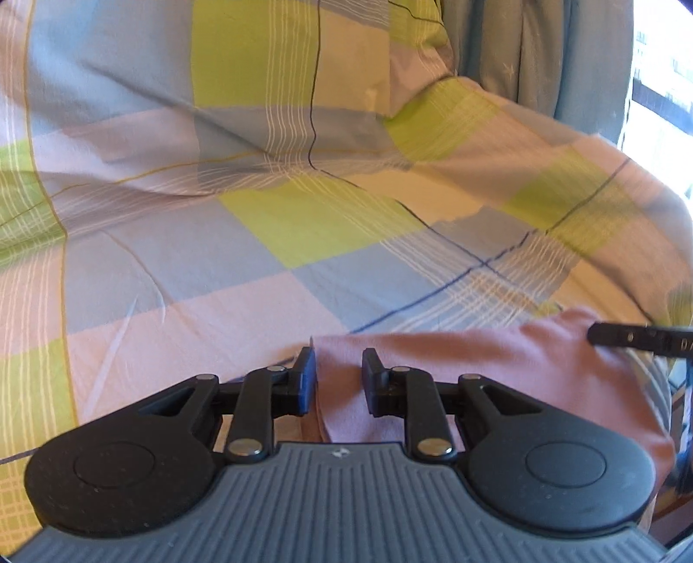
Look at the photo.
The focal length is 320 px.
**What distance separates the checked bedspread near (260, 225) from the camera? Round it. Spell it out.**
Twenty-eight centimetres.

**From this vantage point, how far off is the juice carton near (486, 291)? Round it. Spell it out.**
Not in this picture.

